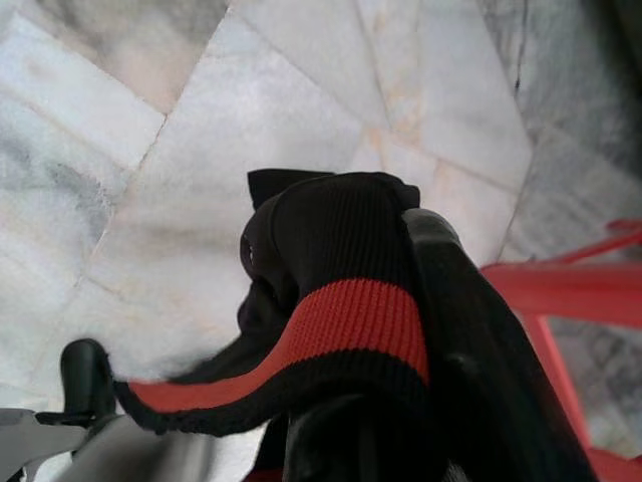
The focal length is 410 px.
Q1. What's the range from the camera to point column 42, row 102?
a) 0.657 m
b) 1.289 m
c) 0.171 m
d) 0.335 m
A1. a

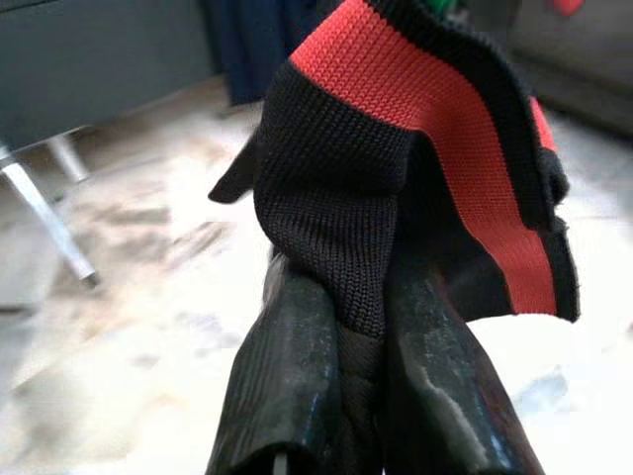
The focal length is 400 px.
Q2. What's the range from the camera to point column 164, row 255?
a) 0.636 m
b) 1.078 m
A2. b

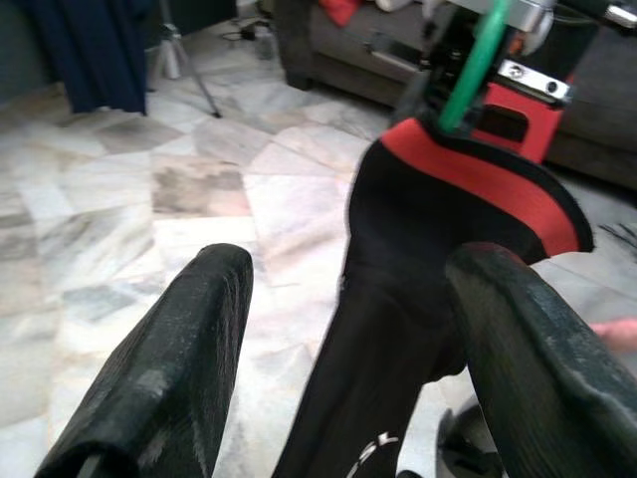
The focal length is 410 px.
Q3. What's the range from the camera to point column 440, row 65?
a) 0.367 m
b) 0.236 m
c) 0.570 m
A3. b

